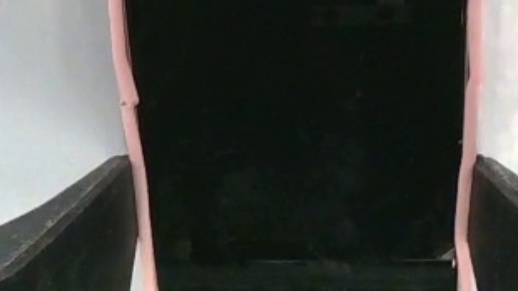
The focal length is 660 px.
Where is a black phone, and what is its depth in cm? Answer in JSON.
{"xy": [289, 30], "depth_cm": 14.2}
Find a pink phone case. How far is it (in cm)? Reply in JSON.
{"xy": [121, 30], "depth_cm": 14.4}
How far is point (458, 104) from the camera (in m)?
0.15
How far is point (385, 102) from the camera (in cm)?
14.6
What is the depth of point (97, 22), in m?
0.16
